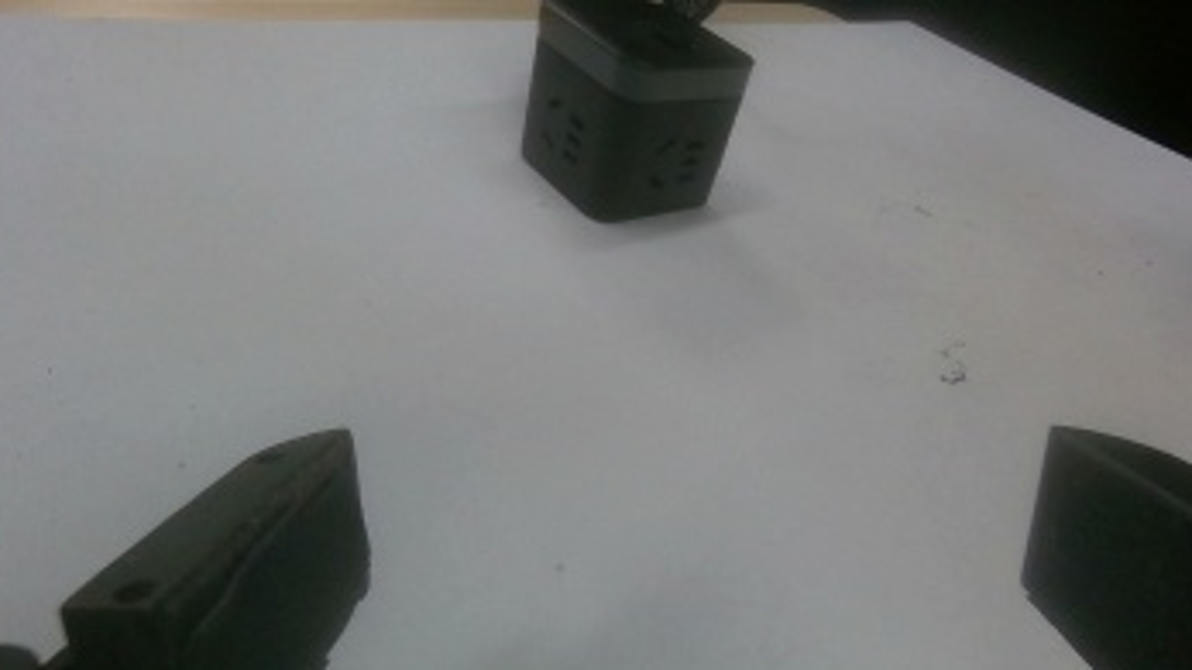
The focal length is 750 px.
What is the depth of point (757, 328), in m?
0.24
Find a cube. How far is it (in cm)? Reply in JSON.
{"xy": [633, 132], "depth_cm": 24.6}
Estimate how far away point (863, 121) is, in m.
0.42
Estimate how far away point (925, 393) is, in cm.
24.1
